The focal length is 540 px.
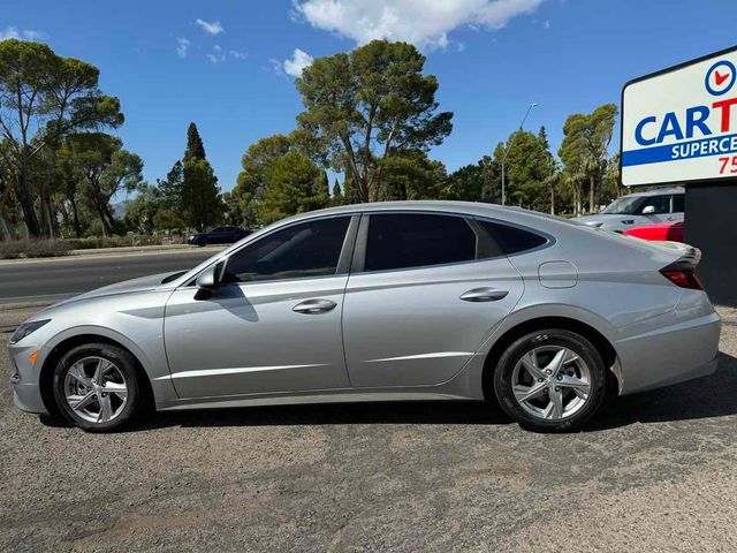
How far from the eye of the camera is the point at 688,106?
23.2 ft

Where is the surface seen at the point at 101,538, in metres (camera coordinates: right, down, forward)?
(-1.30, 1.28, 2.64)

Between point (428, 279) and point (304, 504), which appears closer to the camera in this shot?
point (304, 504)

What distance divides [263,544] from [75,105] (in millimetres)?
42214

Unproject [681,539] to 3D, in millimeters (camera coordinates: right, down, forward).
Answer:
(1398, 1177, 2410)

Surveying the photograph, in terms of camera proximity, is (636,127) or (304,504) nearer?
(304,504)

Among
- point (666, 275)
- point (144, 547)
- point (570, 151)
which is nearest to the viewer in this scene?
point (144, 547)

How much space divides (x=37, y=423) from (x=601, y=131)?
64.5 metres

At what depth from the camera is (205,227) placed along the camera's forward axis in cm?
5328

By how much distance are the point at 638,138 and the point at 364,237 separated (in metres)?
5.99

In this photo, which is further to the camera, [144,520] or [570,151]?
[570,151]

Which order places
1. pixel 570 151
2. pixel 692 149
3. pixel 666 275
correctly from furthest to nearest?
pixel 570 151
pixel 692 149
pixel 666 275

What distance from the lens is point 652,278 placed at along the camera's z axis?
11.5 ft

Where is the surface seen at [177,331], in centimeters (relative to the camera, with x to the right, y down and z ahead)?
(-128, 37, 362)

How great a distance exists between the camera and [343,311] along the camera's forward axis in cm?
349

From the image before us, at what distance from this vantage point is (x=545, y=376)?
3484 mm

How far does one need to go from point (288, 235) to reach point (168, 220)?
51.0m

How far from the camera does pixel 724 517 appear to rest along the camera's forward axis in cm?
255

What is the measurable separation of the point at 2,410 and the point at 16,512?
189cm

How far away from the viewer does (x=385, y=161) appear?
40.3m

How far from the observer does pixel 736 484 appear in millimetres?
2846

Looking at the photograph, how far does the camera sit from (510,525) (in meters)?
2.59

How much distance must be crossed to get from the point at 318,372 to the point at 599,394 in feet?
5.98
